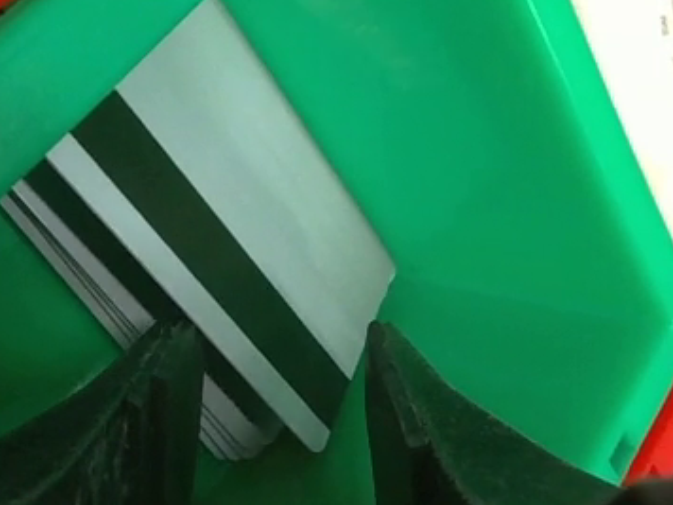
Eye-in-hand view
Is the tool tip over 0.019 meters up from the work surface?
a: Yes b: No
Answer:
a
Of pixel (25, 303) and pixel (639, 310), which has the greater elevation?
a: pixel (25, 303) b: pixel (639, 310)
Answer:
b
